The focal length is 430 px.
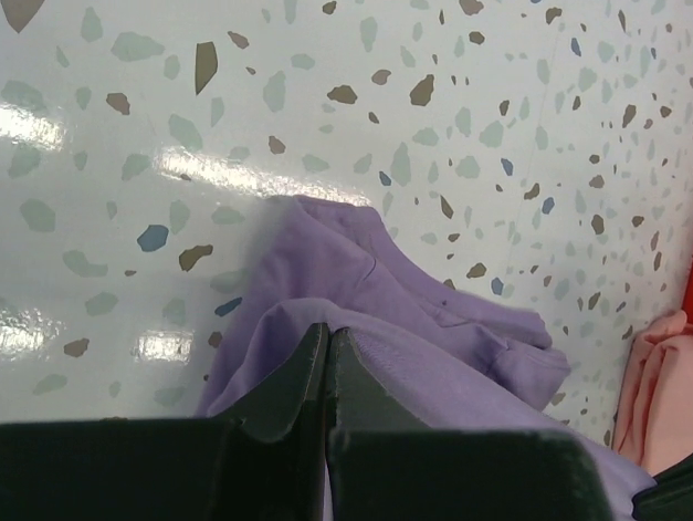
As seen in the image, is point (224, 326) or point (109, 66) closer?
point (109, 66)

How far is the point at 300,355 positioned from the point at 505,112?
10.76 inches

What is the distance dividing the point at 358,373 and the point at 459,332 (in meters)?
0.22

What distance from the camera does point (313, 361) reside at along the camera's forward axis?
107mm

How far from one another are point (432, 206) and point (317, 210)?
8.8cm

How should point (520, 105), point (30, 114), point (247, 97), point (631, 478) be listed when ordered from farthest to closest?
1. point (520, 105)
2. point (631, 478)
3. point (247, 97)
4. point (30, 114)

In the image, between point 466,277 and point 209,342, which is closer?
point 209,342

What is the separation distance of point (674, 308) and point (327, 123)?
1.462 feet

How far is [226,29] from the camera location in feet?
0.72

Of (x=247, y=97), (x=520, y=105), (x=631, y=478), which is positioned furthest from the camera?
(x=520, y=105)

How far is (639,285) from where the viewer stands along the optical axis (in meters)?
0.42

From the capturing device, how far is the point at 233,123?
0.750ft

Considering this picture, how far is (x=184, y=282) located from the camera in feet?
0.75

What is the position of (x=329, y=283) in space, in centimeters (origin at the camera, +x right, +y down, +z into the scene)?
(-1.0, 1.4, 25.1)

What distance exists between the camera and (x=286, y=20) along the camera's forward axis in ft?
0.77

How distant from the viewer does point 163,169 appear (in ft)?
0.71

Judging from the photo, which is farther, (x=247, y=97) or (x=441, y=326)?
(x=441, y=326)

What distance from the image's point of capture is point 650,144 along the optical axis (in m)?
0.40

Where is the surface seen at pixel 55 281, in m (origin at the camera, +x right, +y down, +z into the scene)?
(-0.136, 0.010, 0.202)

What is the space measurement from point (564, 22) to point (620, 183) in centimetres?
15.2

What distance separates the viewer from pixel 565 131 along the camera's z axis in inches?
13.57

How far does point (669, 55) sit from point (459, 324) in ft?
1.11

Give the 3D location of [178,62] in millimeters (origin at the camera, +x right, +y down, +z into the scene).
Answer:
(-83, -98, 213)
